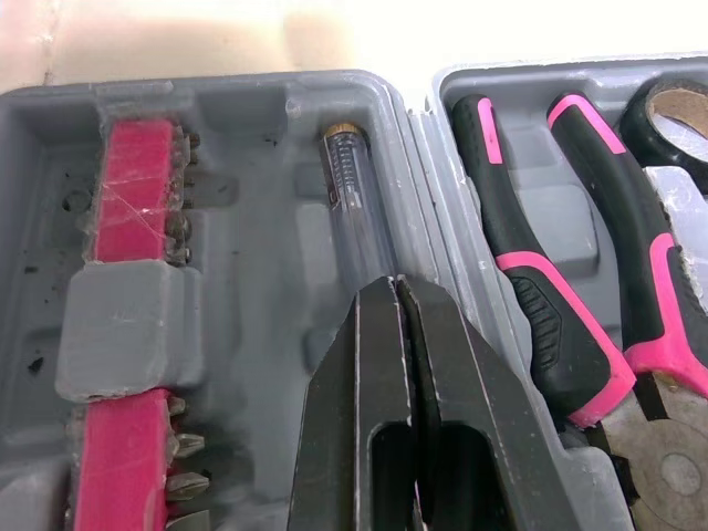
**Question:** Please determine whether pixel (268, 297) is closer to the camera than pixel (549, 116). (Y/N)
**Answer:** Y.

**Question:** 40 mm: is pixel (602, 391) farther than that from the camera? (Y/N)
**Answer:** Y.

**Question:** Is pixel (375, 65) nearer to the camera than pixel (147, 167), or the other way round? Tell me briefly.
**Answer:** Looking at pixel (147, 167) and pixel (375, 65), the camera sits closer to pixel (147, 167).

